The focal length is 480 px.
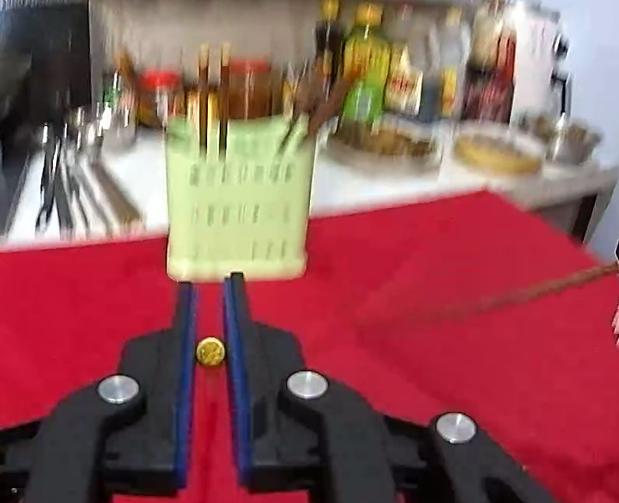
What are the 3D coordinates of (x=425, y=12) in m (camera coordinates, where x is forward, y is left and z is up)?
(0.961, -0.282, 0.513)

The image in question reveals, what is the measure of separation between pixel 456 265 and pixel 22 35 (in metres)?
0.81

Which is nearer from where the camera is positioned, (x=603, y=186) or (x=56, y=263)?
(x=56, y=263)

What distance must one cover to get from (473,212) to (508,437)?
0.38m

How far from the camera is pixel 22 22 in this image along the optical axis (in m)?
0.68

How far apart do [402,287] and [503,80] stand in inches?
25.29

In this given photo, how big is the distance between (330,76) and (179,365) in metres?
0.94

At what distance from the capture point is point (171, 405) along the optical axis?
80 millimetres

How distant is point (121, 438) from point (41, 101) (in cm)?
89.1

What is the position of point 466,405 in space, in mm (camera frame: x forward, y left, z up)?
(353, -127, -122)

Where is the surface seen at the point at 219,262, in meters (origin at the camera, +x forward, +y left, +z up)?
(0.469, 0.088, -0.012)

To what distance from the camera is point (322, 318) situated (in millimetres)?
431

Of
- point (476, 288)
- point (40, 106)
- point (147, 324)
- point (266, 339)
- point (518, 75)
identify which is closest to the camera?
point (266, 339)

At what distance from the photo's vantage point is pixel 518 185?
0.77m

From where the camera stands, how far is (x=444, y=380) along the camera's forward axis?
37.5cm

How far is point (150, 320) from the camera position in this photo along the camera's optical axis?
0.40 meters

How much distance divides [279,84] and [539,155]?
543 millimetres

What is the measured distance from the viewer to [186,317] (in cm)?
10.4

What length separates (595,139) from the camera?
88.5 centimetres

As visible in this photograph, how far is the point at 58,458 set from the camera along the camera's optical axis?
0.06 metres

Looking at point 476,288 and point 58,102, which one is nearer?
point 476,288

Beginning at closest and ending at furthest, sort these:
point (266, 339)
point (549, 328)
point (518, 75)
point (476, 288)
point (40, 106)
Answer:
point (266, 339) < point (549, 328) < point (476, 288) < point (40, 106) < point (518, 75)

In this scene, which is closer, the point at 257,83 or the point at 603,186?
the point at 257,83
